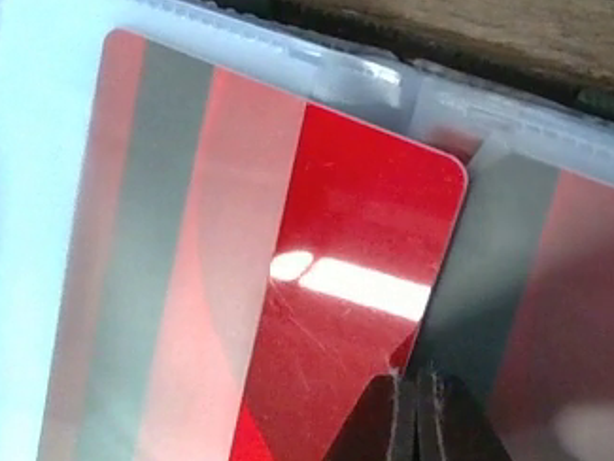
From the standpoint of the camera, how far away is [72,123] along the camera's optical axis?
0.355ft

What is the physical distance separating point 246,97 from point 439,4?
2.7 cm

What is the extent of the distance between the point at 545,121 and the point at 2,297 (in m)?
0.09

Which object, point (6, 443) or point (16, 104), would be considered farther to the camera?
point (6, 443)

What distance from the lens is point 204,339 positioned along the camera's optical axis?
0.11 meters

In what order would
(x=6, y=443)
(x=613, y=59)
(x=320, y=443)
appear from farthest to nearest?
(x=6, y=443) > (x=320, y=443) > (x=613, y=59)

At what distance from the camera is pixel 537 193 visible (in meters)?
0.08

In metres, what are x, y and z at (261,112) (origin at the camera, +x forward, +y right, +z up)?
(0.093, -0.006, 0.015)

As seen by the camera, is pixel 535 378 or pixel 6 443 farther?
pixel 6 443

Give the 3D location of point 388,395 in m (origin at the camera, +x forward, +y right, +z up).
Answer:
(0.087, 0.010, -0.019)

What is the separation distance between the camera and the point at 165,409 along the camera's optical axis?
116 millimetres

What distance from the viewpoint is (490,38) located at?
89mm

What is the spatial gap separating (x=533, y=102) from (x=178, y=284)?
0.06m

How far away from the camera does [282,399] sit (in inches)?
4.12

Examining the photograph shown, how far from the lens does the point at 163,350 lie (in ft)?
0.37

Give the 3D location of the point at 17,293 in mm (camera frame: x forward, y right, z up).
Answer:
(124, -45, -10)

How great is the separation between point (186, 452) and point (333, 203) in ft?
0.16

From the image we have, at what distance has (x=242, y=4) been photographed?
0.10 meters

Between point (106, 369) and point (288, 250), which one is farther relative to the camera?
point (106, 369)

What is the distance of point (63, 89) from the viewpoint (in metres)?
0.11

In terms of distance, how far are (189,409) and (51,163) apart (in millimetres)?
41

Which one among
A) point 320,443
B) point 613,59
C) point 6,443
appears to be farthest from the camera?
point 6,443
